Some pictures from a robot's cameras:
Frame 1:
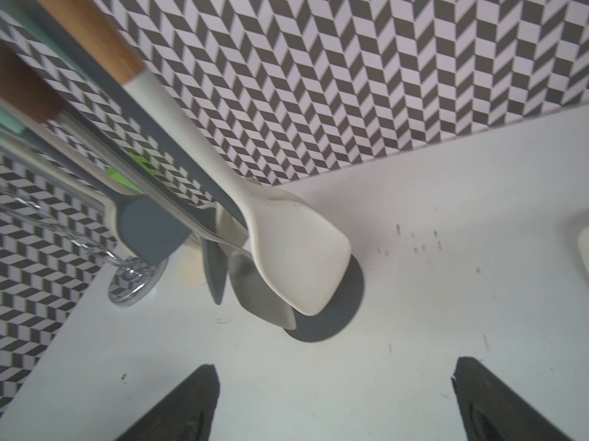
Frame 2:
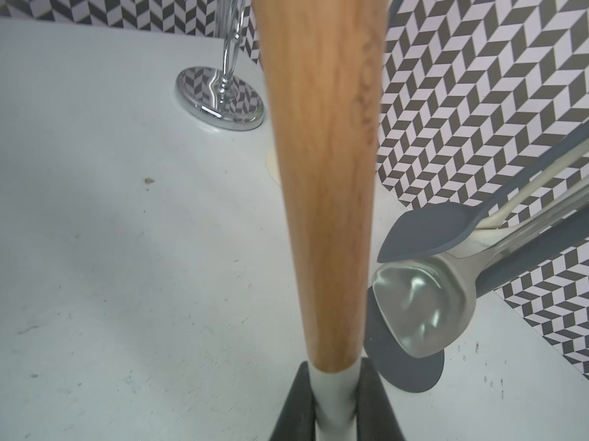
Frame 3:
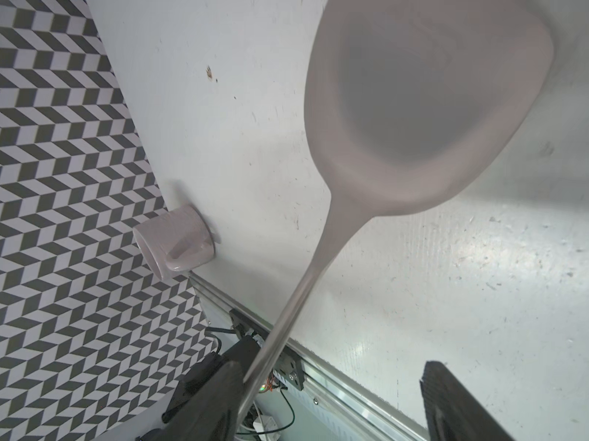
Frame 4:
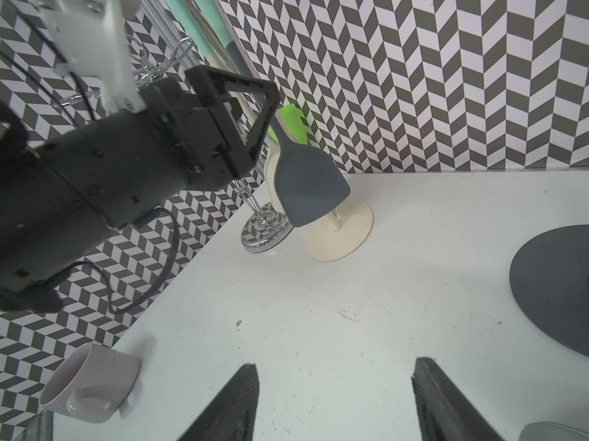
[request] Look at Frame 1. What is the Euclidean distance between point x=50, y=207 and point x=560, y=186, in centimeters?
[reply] 98.9
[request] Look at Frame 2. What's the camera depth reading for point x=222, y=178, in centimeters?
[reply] 38.4
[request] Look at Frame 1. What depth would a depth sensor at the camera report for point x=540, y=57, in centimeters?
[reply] 30.7
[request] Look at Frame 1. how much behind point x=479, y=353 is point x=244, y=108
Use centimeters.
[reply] 22.3
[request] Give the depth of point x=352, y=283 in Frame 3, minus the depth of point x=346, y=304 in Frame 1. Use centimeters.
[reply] -9.6
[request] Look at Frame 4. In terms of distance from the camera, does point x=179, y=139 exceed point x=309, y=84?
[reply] No
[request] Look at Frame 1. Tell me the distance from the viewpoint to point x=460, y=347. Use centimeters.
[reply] 24.0
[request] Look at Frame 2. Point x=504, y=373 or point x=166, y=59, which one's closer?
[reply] point x=504, y=373
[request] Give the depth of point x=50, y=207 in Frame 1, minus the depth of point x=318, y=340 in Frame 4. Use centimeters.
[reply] 32.8
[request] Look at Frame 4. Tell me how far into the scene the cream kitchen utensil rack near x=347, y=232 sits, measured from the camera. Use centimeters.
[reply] 42.5
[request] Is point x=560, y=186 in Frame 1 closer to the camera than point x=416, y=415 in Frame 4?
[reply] No
